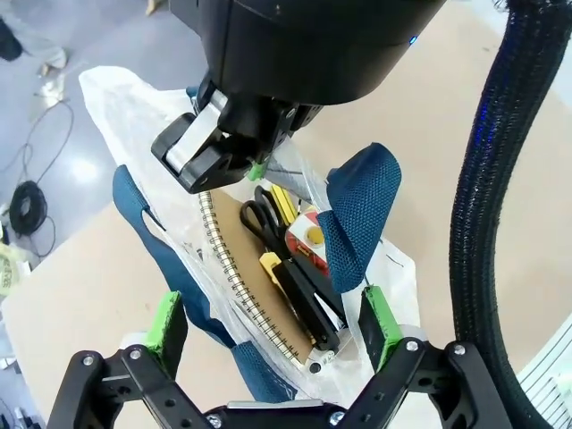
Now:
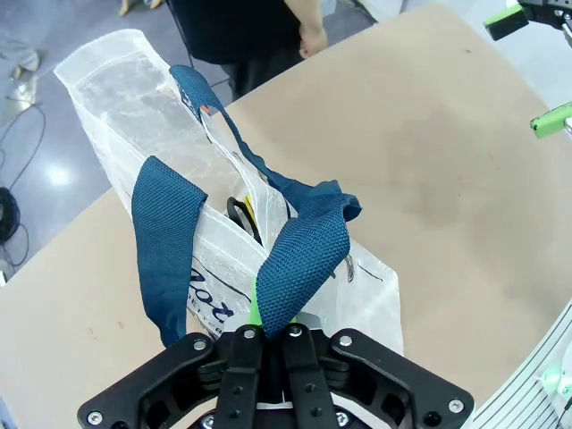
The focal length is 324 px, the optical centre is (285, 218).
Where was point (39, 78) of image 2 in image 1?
[66, 75]
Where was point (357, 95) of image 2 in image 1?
[378, 90]
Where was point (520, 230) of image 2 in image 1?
[536, 222]
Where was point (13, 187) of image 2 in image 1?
[41, 180]
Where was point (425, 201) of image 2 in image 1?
[443, 192]
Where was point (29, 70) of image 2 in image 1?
[56, 67]
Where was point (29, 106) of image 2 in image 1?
[57, 102]
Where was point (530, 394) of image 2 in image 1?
[544, 391]
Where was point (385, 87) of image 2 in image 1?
[405, 82]
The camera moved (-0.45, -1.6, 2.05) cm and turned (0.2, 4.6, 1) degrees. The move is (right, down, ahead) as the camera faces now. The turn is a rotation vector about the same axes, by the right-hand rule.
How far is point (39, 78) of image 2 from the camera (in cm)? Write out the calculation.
Same point in image 1: (66, 75)
Lens distortion: too large to triangulate
Depth by eye ≈ 168.9 cm
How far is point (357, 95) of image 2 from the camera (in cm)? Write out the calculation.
Same point in image 1: (378, 90)
Lens distortion: too large to triangulate
Depth by eye ≈ 47.4 cm
